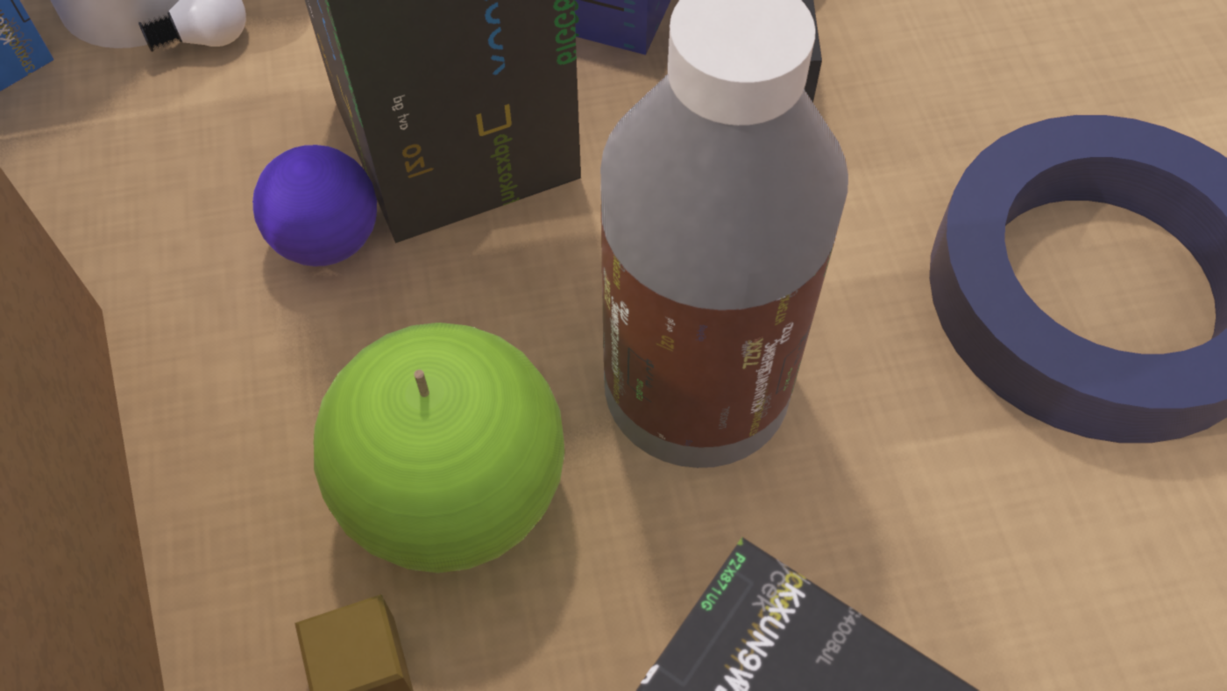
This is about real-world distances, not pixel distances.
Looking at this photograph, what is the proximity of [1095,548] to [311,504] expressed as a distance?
0.771 feet

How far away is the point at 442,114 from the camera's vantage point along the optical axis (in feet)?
1.19

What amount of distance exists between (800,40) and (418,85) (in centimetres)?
14.4

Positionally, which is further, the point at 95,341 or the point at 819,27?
the point at 819,27

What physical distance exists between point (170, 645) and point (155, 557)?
0.092 ft

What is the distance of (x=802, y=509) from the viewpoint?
0.36 meters

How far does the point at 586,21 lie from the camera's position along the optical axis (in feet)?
1.45

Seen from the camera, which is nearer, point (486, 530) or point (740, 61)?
point (740, 61)

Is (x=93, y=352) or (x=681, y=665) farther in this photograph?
(x=93, y=352)

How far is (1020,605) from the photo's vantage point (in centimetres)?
34.1

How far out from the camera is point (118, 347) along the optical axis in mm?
384

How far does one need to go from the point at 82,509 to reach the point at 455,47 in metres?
0.16

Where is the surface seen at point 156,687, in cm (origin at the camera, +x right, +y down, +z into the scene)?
(-12.5, 9.4, 32.2)

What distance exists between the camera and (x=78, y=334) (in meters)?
0.35

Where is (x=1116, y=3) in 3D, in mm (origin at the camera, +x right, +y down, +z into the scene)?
(198, -134, 462)

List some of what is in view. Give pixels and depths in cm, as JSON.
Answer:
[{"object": "bottle", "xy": [717, 233], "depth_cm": 26.4}, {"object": "ball", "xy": [315, 205], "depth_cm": 36.9}]

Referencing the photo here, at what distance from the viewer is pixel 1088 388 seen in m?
0.35

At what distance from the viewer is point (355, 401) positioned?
1.005 feet
